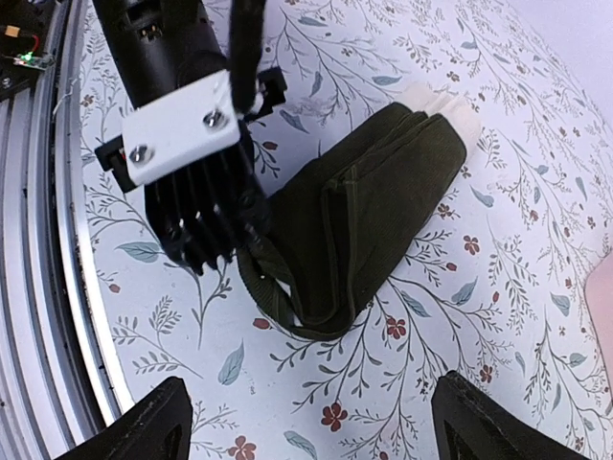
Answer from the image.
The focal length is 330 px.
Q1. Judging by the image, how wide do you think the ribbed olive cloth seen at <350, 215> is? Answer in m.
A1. Around 0.096 m, I'd say.

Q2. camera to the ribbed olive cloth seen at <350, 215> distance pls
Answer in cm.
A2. It's roughly 22.1 cm from the lens.

